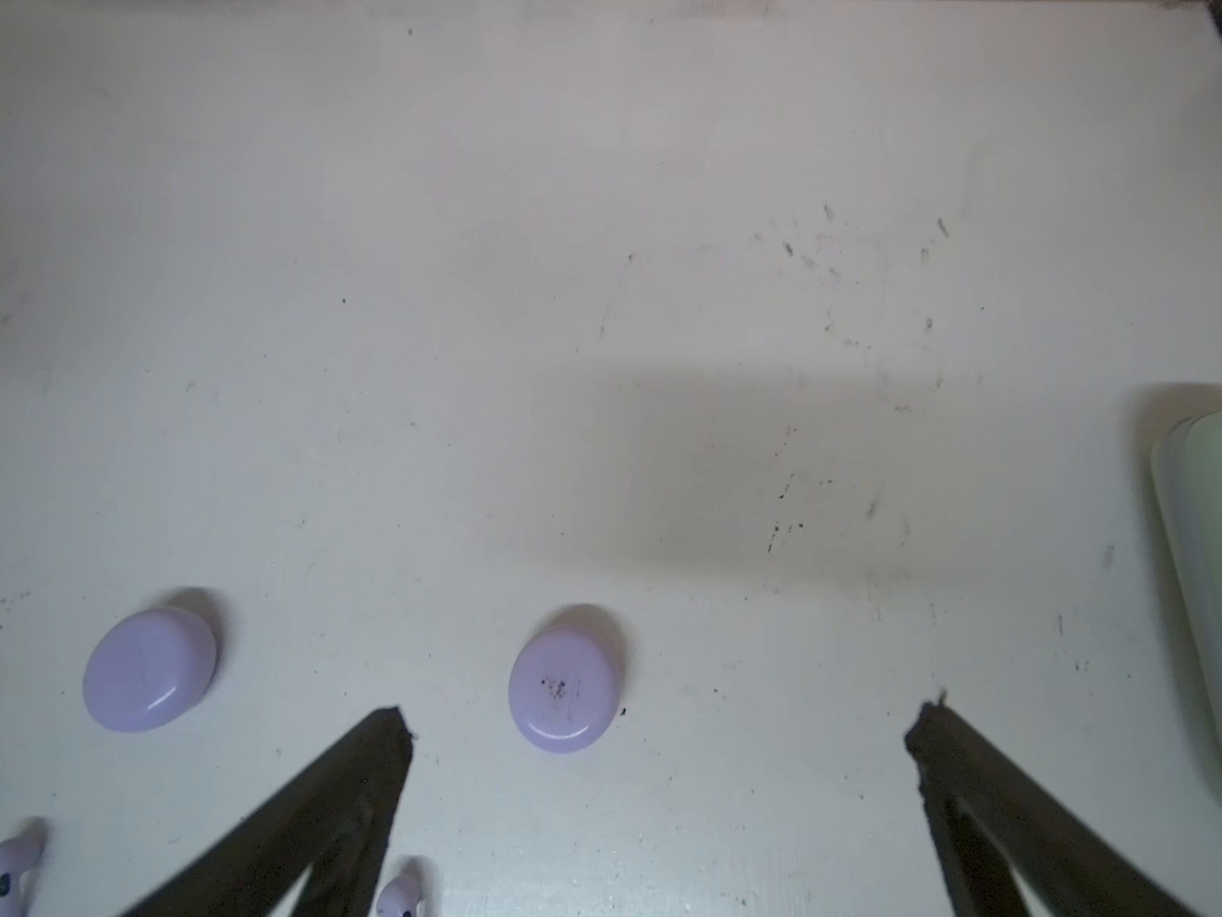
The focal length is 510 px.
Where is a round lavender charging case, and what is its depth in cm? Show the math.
Pixel: (150, 666)
Edges: (122, 621), (176, 717)
Apparent size = sqrt((176 - 122)^2 + (717 - 621)^2) = 110 px
Actual size ≈ 4.8 cm
Distance = focal length * actual size / apparent size = 510 * 4.8 / 110 = 22.3 cm
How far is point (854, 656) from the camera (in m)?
0.24
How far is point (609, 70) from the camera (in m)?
0.36
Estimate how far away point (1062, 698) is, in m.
0.24
